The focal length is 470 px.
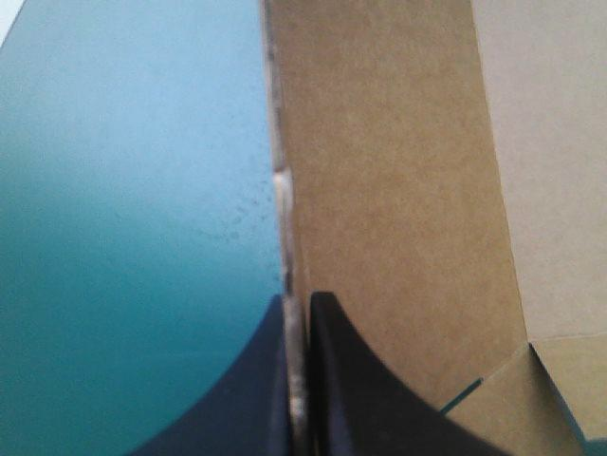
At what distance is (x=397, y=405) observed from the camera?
7.0 centimetres

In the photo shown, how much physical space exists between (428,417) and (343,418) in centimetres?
1.2

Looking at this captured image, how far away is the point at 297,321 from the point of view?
0.332 feet

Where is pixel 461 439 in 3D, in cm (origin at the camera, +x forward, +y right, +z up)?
(6.0, 2.0, -3.0)

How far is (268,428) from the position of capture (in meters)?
0.064

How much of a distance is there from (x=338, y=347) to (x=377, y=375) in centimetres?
1.1

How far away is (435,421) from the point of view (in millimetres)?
65

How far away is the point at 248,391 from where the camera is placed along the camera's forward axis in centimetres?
7.5

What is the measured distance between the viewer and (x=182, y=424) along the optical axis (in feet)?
0.214

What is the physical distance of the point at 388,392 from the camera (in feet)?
0.242

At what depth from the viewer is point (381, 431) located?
6.3cm

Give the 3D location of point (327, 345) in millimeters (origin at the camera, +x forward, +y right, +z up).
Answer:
(90, 5, -27)

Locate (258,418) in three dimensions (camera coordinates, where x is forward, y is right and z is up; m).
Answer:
(0.067, -0.006, -0.030)

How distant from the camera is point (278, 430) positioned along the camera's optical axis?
0.064 metres
